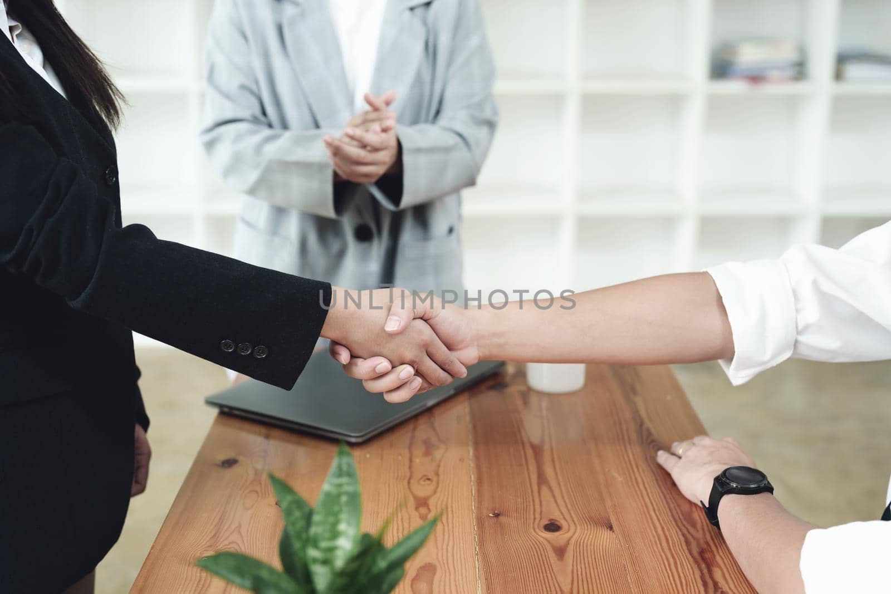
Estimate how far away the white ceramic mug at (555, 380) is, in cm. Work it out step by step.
Opposite edges: (525, 378), (585, 379)
Actual size ≈ 9.5 cm
Apparent size = √((585 − 525)² + (379 − 378)²) = 60 px
Focal length ≈ 800 px
Distance = focal length × actual size ÷ apparent size = 800 × 9.5 ÷ 60 = 126.7 cm
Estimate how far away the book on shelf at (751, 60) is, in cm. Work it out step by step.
Opposite edges: (710, 60), (803, 60)
Actual size ≈ 36.5 cm
Apparent size = 803 − 710 = 93 px
Distance = focal length × actual size ÷ apparent size = 800 × 36.5 ÷ 93 = 314.0 cm
